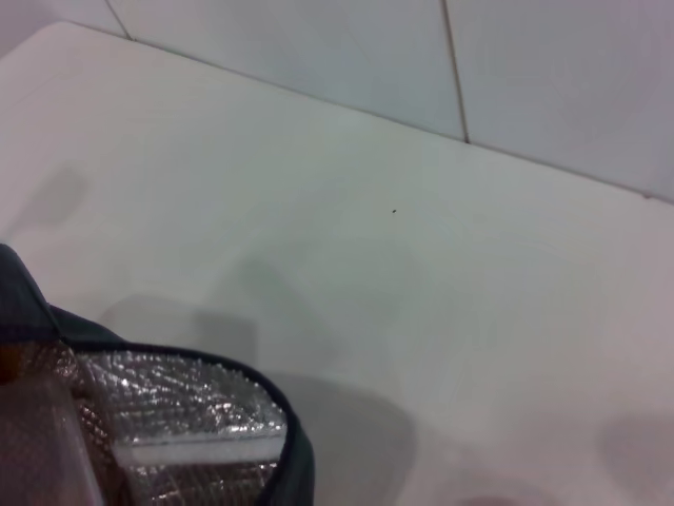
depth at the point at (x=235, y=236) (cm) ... 43
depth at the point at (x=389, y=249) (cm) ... 39
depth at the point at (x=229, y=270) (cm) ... 41
